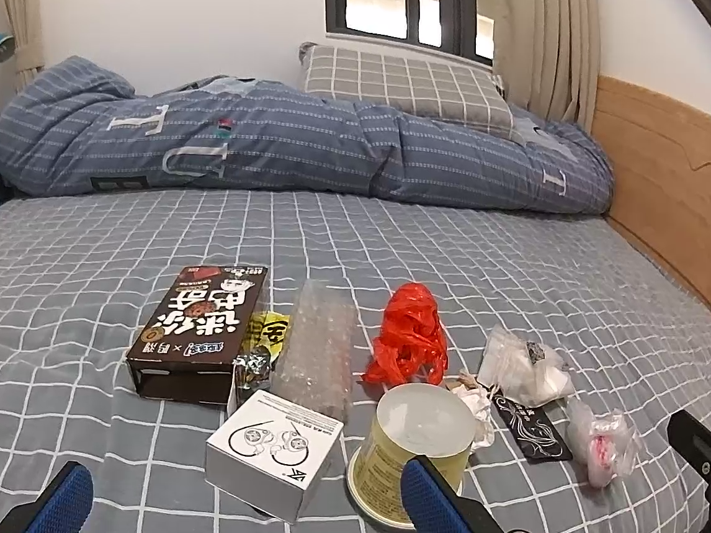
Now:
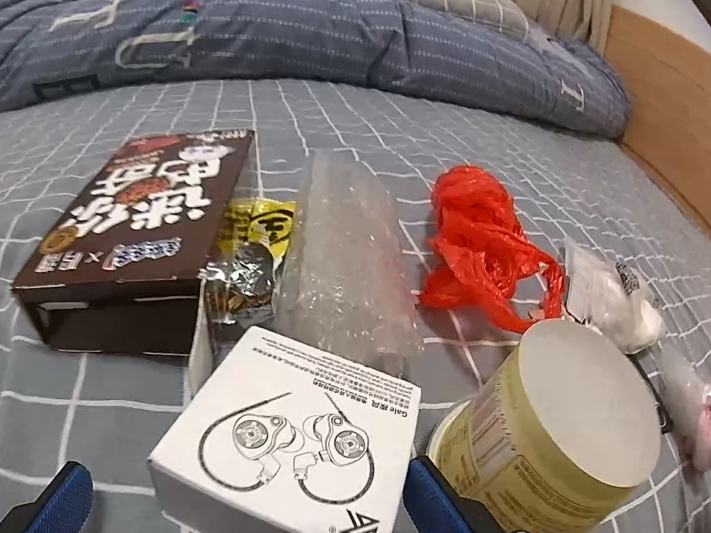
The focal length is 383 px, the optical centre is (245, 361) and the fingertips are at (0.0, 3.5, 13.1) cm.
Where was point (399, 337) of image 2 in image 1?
[337, 398]
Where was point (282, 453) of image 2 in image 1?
[266, 444]
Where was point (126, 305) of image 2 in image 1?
[190, 374]
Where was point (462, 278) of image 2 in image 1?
[381, 364]
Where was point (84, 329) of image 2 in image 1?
[162, 385]
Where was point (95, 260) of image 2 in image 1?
[178, 349]
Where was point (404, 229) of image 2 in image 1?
[365, 331]
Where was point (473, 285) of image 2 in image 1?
[386, 369]
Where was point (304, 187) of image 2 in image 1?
[295, 308]
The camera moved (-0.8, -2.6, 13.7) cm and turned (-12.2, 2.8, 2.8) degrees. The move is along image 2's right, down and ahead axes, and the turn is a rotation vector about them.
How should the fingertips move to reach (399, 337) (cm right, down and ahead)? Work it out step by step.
In image 1: (337, 398)
Lens distortion: small
With the camera's turn undone = (337, 398) rotated by (12.2, -2.8, -2.8) degrees = (317, 312)
Shift in x = 317 − 399 = -82 px
Pixels from centre = 317 − 245 = 72 px
Depth = (focal length × move right − pixels from centre × move ahead) ÷ shift = (383 × (-0.8) − 72 × 13.7) ÷ (-82) = (-306.4 − 986.4) ÷ (-82) = -1292.8 ÷ (-82) = 15.8 cm
Right of the camera ≈ 6.7 cm
Down from the camera ≈ -1.0 cm
Offset = (right, down, depth) − fingertips = (6.7, -1.0, 15.8) − (0.0, 3.5, 13.1) = (6.7, -4.5, 2.7) cm
Would the fingertips close on that exact spot? no
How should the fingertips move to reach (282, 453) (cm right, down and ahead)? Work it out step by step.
In image 1: (266, 444)
Lens distortion: small
With the camera's turn undone = (266, 444) rotated by (12.2, -2.8, -2.8) degrees = (249, 360)
Shift in y = 360 − 453 = -93 px
Pixels from centre = 360 − 361 = -1 px
Depth = (focal length × move down − pixels from centre × move ahead) ÷ shift = (383 × (-2.6) − (-1) × 13.7) ÷ (-93) = (-995.8 − (-13.7)) ÷ (-93) = -982.1 ÷ (-93) = 10.6 cm
Right of the camera = (x − centre x) × depth ÷ focal length = (282 − 245) × 10.6 ÷ 383 = 1.0 cm
Down from the camera = (y − centre y) × depth ÷ focal length = (453 − 361) × 10.6 ÷ 383 = 2.5 cm
Offset = (right, down, depth) − fingertips = (1.0, 2.5, 10.6) − (0.0, 3.5, 13.1) = (1.0, -1.0, -2.5) cm
Would the fingertips close on that exact spot? maybe
